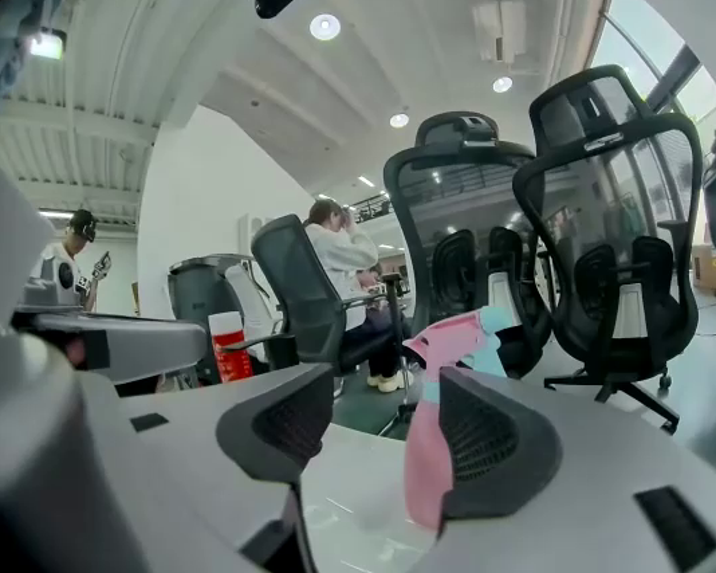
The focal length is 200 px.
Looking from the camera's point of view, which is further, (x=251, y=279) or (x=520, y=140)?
(x=520, y=140)

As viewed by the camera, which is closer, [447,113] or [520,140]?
[447,113]

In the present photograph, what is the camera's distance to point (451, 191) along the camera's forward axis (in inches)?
18.99

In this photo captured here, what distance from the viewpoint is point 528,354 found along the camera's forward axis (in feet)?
1.469

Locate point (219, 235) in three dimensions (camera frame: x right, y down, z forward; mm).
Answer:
(-1777, -610, 2307)

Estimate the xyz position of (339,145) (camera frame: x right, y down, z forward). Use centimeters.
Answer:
(-64.4, -422.9, 532.0)

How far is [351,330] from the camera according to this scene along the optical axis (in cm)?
90.5

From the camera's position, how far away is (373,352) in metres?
0.839

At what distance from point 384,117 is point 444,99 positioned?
65.58 inches

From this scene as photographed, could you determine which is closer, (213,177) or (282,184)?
(213,177)

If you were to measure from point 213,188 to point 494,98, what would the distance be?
19.666 feet

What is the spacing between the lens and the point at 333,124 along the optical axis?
4620 millimetres

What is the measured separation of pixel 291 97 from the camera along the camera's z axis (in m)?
3.618

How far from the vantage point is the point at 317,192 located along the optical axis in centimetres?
640.1

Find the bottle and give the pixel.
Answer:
[424,469]

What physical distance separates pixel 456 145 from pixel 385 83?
17.591 feet

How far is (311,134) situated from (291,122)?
0.683 m

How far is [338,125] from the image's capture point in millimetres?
4678
